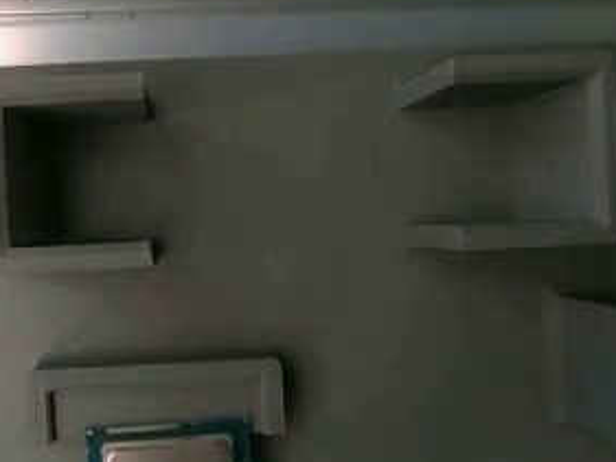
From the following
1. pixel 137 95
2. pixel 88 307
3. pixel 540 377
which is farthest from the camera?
pixel 540 377

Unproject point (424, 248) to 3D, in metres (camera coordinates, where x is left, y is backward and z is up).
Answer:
(-0.027, -0.214, -0.004)

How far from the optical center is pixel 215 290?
0.207 m

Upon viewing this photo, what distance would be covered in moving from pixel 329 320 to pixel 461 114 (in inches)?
2.31

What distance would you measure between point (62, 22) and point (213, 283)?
0.244 ft

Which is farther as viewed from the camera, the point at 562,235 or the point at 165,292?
the point at 165,292

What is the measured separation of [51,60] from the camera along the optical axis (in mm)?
207

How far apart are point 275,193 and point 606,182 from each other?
72 millimetres

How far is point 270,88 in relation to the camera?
0.208m

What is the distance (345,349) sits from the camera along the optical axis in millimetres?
213

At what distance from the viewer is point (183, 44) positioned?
0.696 feet

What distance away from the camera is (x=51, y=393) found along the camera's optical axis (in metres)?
0.192

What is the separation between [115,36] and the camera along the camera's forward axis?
20.9 centimetres

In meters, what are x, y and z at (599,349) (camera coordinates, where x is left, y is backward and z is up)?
(-0.063, -0.202, -0.026)

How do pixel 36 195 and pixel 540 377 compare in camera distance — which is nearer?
pixel 36 195

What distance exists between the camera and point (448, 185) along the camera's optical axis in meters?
0.216

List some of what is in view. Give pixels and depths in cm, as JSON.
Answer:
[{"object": "grey tray", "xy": [459, 412], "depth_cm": 21.9}]

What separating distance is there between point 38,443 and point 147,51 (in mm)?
99
